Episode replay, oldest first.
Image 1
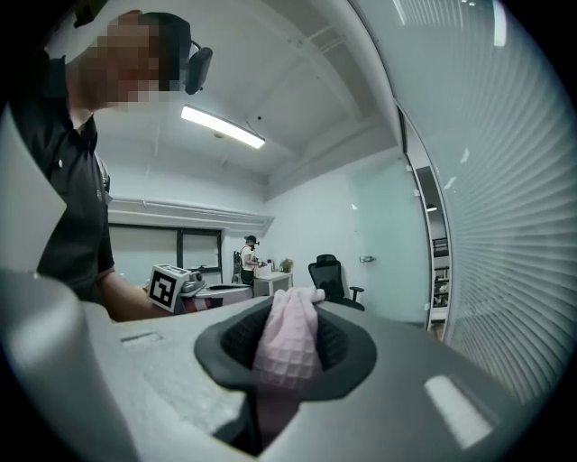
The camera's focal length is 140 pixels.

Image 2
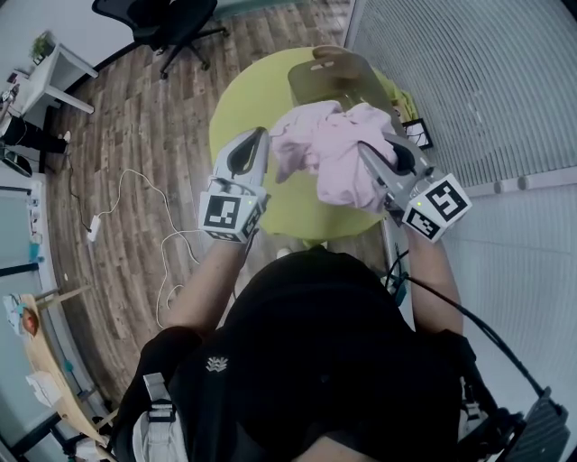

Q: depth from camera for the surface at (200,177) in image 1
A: 8.3ft
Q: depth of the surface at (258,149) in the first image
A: 9.0ft
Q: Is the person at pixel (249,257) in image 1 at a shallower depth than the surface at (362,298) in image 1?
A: No
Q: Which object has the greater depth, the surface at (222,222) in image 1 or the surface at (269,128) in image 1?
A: The surface at (222,222) in image 1
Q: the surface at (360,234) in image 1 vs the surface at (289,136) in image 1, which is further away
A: The surface at (289,136) in image 1
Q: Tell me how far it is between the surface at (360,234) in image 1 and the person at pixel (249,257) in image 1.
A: 6.5ft
